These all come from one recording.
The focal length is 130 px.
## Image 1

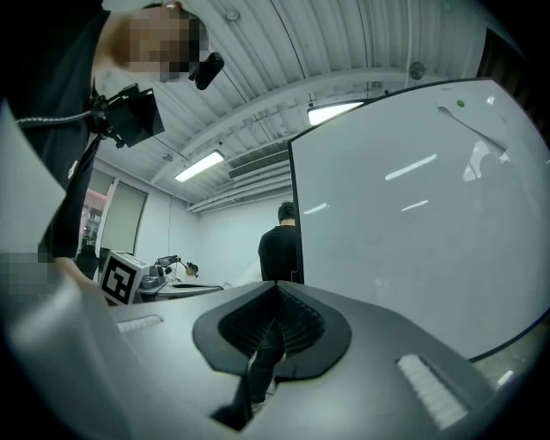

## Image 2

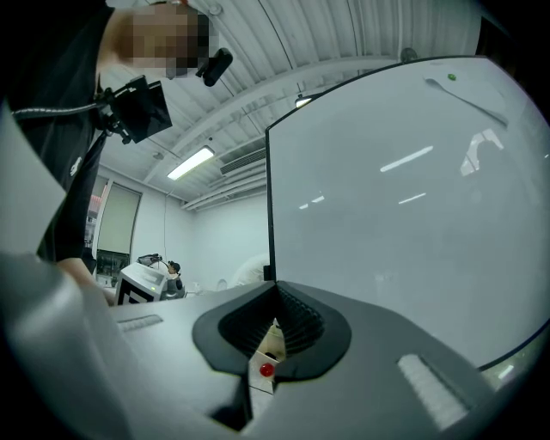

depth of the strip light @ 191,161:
1.7 metres
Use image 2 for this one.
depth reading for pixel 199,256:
3.0 metres
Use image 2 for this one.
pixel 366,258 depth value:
0.2 metres
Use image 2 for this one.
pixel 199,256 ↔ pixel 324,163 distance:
3.7 metres
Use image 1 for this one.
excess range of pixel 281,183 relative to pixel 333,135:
1.8 metres
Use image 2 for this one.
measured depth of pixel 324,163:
0.3 metres
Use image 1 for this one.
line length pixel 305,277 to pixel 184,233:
3.7 metres
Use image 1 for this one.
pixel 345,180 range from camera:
0.4 metres
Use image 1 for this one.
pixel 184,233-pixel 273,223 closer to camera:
pixel 273,223
